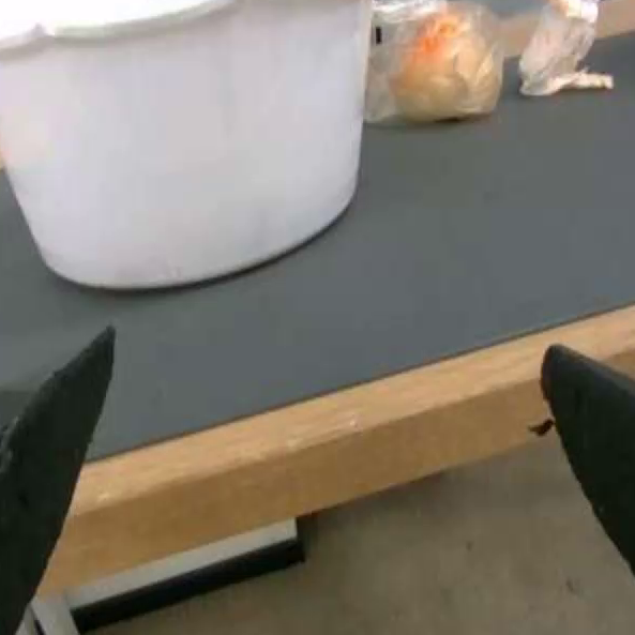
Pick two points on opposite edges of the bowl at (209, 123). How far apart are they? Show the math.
True span ~ 17.2 cm
Endpoints: (7, 178), (365, 82)
Apparent span = sqrt((365 - 7)**2 + (178 - 82)**2) = 371 px
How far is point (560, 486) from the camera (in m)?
1.163
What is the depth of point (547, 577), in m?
0.998
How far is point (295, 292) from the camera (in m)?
0.228
